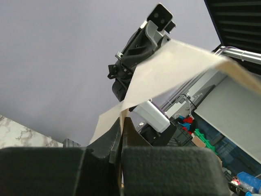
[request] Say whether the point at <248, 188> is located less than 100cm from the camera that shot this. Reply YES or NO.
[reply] NO
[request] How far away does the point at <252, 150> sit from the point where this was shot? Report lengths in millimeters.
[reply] Looks like 2180mm.
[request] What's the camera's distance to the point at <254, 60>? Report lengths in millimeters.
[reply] Depth: 708mm.
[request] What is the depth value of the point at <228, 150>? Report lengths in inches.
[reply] Roughly 95.3in.
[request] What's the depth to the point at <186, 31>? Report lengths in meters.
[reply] 0.751m, roughly.
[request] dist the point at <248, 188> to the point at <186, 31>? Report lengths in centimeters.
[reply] About 201.0cm, straight-line.
